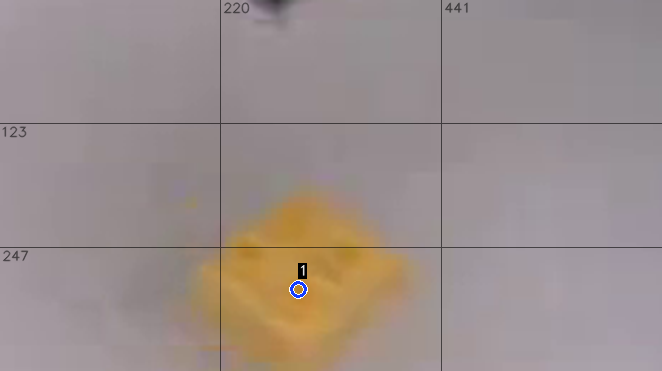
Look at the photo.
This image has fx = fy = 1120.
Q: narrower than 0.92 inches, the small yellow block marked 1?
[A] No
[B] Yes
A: [A] No
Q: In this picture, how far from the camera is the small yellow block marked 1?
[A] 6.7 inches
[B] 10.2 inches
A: [B] 10.2 inches
